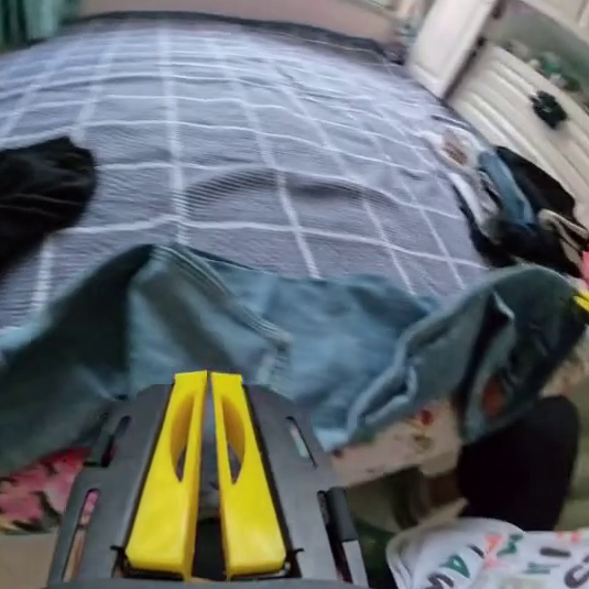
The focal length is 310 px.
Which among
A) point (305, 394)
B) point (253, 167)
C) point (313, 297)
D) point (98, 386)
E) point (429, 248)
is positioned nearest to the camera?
point (98, 386)

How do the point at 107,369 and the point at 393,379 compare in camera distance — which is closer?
the point at 107,369

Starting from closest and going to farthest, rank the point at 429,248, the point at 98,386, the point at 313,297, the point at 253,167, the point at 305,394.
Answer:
1. the point at 98,386
2. the point at 305,394
3. the point at 313,297
4. the point at 253,167
5. the point at 429,248

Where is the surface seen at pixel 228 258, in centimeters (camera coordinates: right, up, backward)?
(-8.6, 5.0, -41.5)

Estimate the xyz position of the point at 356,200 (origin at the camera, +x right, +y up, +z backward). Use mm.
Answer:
(130, 192, -641)

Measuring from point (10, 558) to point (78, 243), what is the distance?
2.705 feet

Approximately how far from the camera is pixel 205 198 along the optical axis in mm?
468

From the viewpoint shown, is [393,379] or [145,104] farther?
[145,104]

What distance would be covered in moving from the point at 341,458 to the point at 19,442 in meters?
0.351

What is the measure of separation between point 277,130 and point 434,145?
0.647 m

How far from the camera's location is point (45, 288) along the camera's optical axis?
0.952 ft

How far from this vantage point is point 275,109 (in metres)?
0.784

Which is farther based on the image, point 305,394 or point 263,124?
point 263,124

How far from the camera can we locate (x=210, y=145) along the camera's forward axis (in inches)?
22.46

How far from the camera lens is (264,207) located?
51.6 centimetres

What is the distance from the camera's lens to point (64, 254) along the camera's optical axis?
1.073ft

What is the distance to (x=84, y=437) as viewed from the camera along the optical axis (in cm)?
21.3

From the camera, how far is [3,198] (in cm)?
27.5

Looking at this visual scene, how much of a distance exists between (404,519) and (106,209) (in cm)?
97.9

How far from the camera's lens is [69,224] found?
1.174 feet

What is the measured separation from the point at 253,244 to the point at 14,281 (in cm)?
32.7

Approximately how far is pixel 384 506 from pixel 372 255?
648mm

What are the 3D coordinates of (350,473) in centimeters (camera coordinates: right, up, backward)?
(8.1, -21.4, -34.4)
